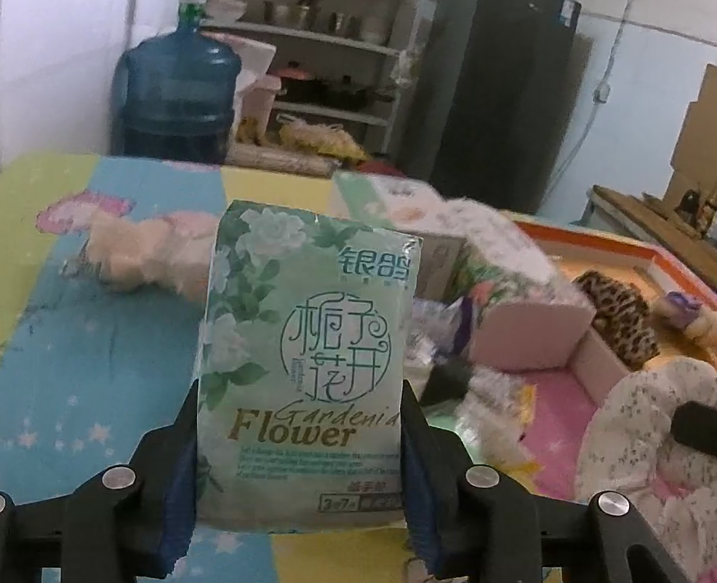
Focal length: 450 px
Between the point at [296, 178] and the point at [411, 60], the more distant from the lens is the point at [411, 60].
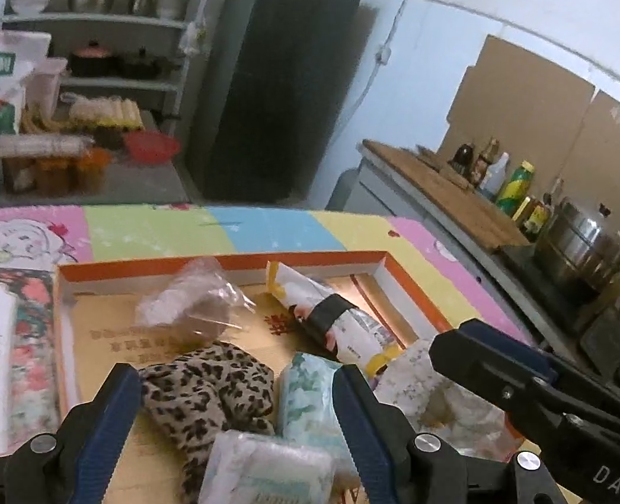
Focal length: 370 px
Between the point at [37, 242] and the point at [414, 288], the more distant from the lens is the point at [414, 288].
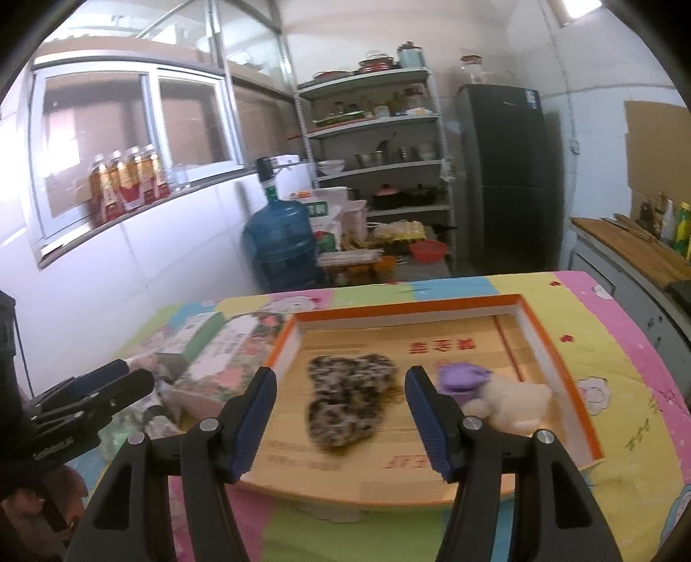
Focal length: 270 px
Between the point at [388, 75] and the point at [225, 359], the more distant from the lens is the point at [388, 75].
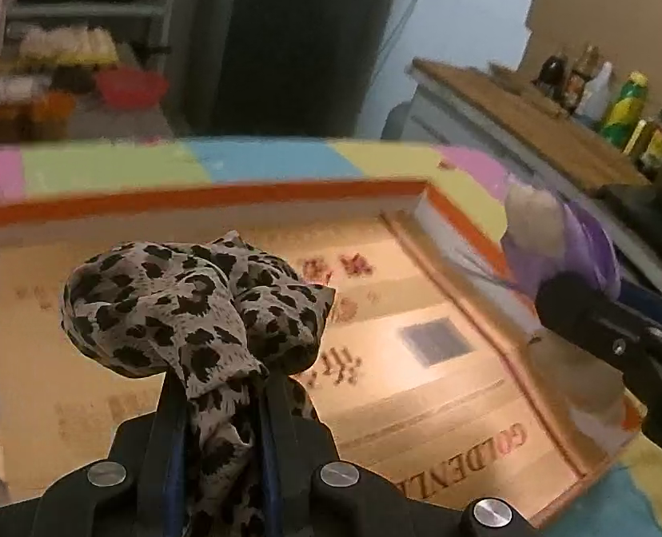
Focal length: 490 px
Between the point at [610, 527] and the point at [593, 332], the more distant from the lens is the point at [610, 527].
